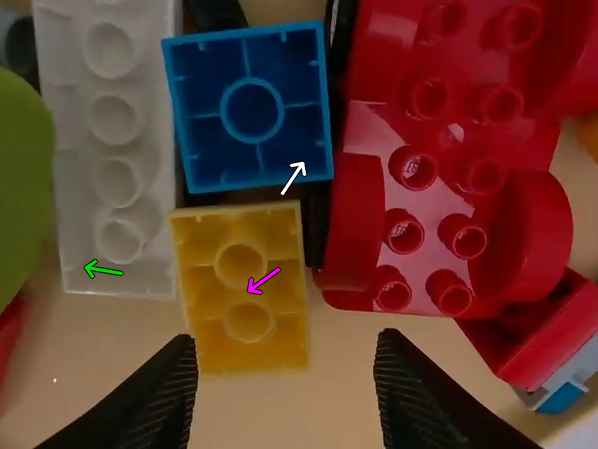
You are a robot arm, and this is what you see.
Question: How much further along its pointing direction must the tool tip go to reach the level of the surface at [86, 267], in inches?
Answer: 0.9 in

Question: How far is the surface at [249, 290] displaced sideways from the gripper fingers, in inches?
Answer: 0.4 in to the left

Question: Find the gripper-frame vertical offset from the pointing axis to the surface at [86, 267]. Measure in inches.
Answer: 0.4 in up

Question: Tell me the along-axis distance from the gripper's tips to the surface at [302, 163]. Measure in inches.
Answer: 0.6 in

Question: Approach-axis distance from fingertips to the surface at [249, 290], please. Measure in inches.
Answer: 0.4 in

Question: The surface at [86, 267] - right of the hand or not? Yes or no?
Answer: no

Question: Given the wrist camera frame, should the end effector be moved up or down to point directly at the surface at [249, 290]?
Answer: up

